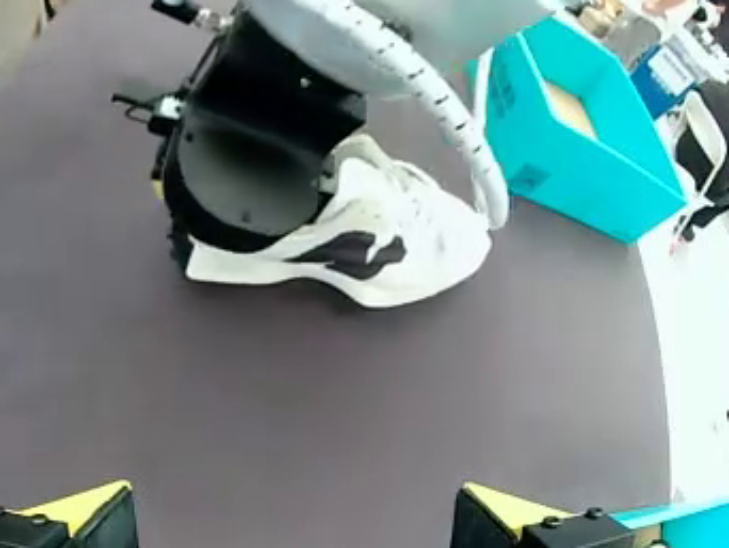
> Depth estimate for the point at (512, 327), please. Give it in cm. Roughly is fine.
48
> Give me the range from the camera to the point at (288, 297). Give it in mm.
401
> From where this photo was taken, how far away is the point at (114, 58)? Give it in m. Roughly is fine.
0.46
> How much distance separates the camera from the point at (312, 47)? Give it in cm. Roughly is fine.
14
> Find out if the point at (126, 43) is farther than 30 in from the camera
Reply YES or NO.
NO
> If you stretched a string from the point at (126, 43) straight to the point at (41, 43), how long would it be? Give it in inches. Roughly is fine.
5
